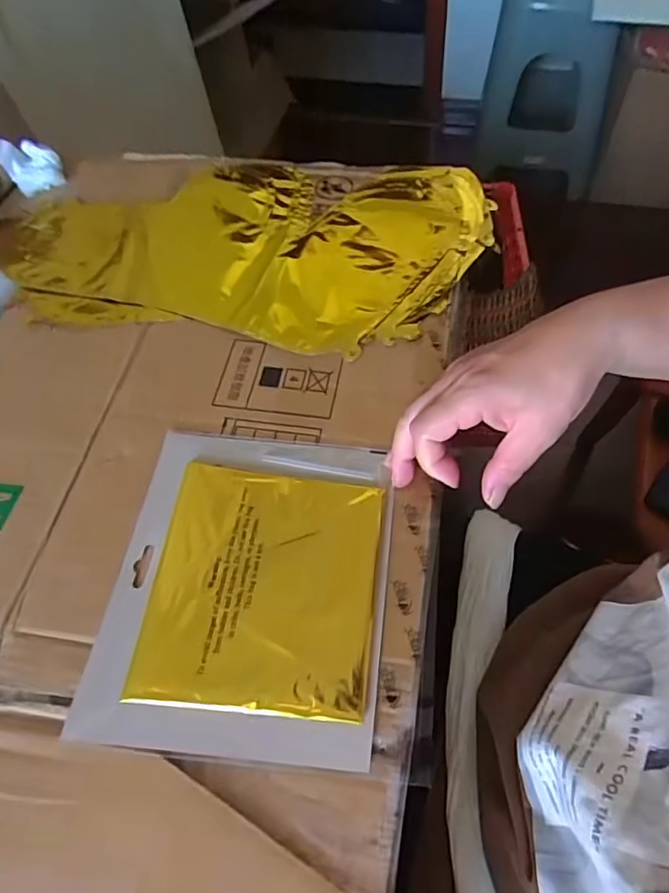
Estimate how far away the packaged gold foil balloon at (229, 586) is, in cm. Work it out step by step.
Opposite edges: (244, 438), (214, 758)
True span ≈ 19.9 cm
Span in pixels = √((244 − 214)² + (758 − 438)²) = 321 px
Focal length ≈ 530 px
Distance from the camera = focal length × true span ÷ span in pixels = 530 × 19.9 ÷ 321 = 32.9 cm
